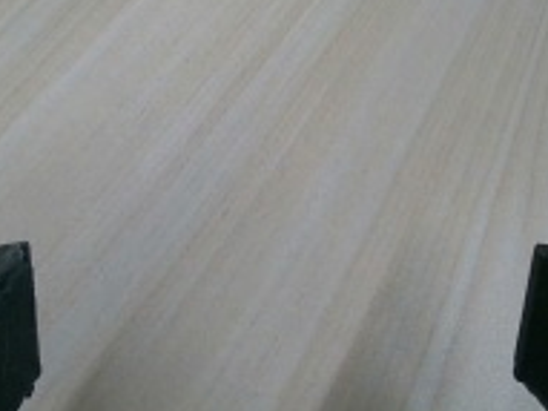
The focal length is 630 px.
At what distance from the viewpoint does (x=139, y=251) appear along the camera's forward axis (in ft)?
0.43

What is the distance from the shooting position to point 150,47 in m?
0.16

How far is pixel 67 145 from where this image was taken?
14.0 centimetres

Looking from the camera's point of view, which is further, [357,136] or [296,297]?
[357,136]

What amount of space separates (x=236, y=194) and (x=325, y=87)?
39mm

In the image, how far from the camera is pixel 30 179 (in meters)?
0.13

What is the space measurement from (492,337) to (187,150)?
7.8 cm

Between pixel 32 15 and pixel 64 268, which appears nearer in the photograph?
pixel 64 268

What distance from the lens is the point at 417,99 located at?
6.35 inches

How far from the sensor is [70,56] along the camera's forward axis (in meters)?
0.15

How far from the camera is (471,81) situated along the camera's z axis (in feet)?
0.55

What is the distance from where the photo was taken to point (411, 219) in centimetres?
14.4

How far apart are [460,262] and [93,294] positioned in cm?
8.0

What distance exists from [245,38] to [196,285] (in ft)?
0.23

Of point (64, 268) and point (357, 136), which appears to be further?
point (357, 136)

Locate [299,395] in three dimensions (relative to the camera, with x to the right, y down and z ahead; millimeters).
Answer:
(5, 37, 121)

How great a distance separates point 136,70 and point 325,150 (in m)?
0.05

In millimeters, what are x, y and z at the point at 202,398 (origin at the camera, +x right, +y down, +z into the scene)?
(-14, 37, 117)

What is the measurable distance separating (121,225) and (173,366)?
33mm

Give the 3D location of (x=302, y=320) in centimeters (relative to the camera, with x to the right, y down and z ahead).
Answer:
(0.6, 2.4, 12.8)

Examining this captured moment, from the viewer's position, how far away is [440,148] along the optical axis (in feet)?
0.51
